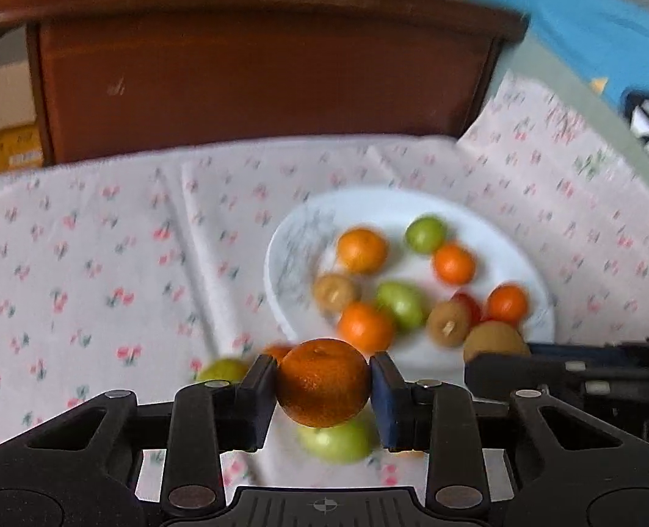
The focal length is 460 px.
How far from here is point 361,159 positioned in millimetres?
429

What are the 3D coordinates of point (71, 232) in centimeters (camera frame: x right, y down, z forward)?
(-18.7, -2.2, 30.0)

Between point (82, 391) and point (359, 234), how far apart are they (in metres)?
0.197

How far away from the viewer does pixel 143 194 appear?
0.341 m

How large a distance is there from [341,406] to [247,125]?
0.320 m

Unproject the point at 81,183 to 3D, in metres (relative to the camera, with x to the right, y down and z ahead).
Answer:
(-0.202, -0.065, 0.336)

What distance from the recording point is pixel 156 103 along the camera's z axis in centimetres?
34.9

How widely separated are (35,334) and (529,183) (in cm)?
45.2

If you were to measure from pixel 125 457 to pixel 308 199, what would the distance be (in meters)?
0.307

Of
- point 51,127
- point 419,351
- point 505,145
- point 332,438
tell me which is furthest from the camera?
point 505,145

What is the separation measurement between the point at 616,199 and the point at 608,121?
7.2 cm

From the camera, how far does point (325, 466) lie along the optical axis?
0.215 m

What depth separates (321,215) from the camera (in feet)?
1.117

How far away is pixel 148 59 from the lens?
1.044 ft

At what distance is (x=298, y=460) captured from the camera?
0.215m

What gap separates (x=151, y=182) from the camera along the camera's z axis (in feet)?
1.161

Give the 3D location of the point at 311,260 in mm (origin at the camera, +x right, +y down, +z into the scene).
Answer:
(-9, -2, 309)

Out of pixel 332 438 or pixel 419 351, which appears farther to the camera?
pixel 419 351

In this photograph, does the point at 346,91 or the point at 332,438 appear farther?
the point at 346,91

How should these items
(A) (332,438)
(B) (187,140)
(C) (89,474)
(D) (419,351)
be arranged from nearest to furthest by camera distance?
(C) (89,474), (A) (332,438), (D) (419,351), (B) (187,140)

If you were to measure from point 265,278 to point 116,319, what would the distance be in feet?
0.319

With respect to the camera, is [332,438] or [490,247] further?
[490,247]

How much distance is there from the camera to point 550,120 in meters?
0.398
